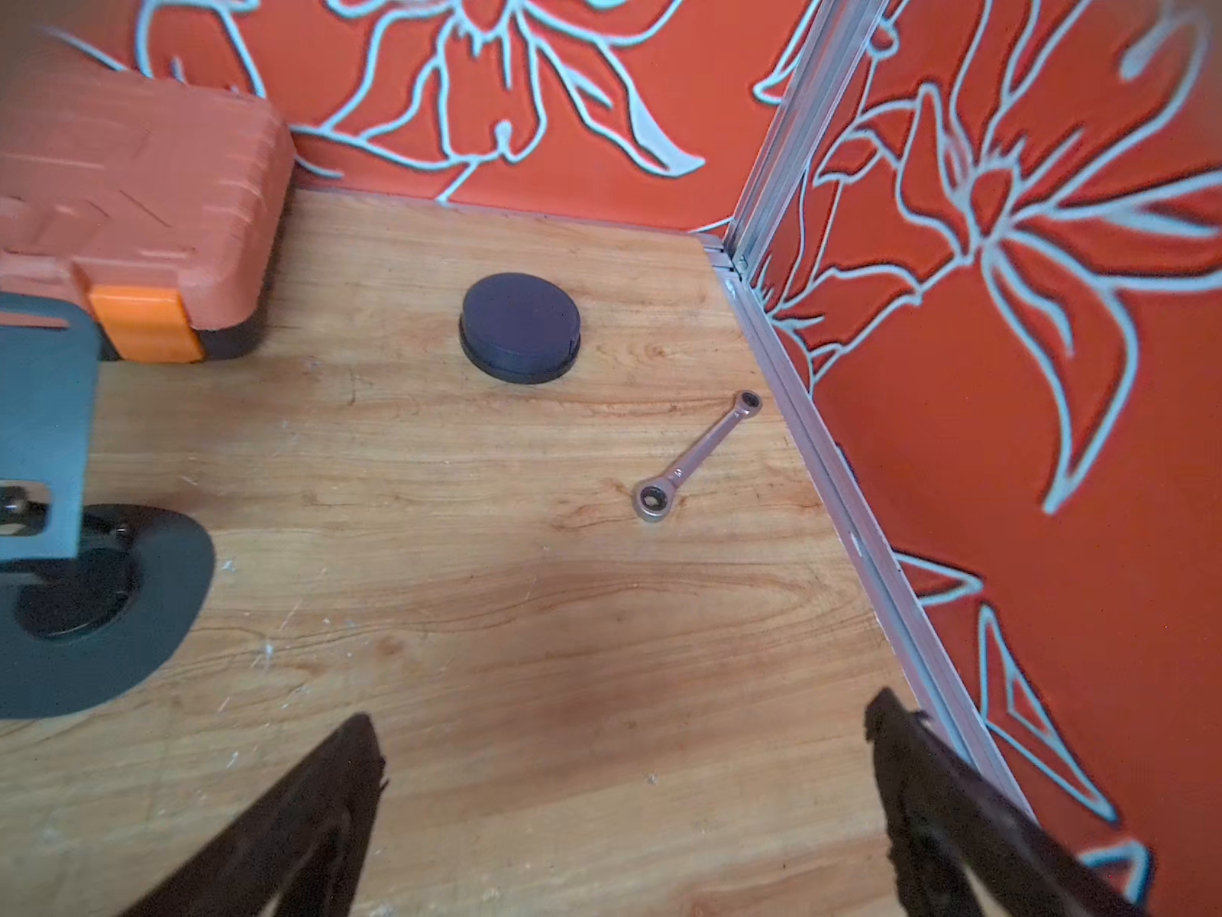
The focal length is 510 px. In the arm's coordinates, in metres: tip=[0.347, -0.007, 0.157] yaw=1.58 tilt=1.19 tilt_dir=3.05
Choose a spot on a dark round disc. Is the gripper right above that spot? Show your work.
Dark round disc: pixel (522, 316)
Spot straight below the gripper: (537, 839)
Error right in the picture ≈ -0.048 m
Error up in the picture ≈ 0.264 m
Picture right, in the arm's axes = (cos(yaw), sin(yaw)) = (cos(1.58), sin(1.58)) = (-0.009, 1.000)
Picture up, in the arm's axes = (-sin(yaw), cos(yaw)) = (-1.000, -0.009)
Move = error right · picture right + error up · picture up = -0.048 · (-0.009, 1.000) + 0.264 · (-1.000, -0.009) = (-0.264, -0.050) m
New position = tip + move = (0.347, -0.007) + (-0.264, -0.050) = (0.083, -0.057) m
Length of the move = √((-0.264)² + (-0.050)²) = 0.269 m
Lined up (within 0.02 m)? 0.269 ≥ 0.02, so no
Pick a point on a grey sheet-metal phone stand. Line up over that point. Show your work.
Grey sheet-metal phone stand: pixel (73, 606)
Spot straight below the gripper: (537, 839)
Error right in the picture ≈ -0.192 m
Error up in the picture ≈ 0.063 m
Picture right, in the arm's axes = (cos(yaw), sin(yaw)) = (cos(1.58), sin(1.58)) = (-0.009, 1.000)
Picture up, in the arm's axes = (-sin(yaw), cos(yaw)) = (-1.000, -0.009)
Move = error right · picture right + error up · picture up = -0.192 · (-0.009, 1.000) + 0.063 · (-1.000, -0.009) = (-0.061, -0.193) m
New position = tip + move = (0.347, -0.007) + (-0.061, -0.193) = (0.286, -0.200) m
Length of the move = √((-0.061)² + (-0.193)²) = 0.202 m
Lined up to begin with (within 0.02 m)? 0.202 ≥ 0.02, so no
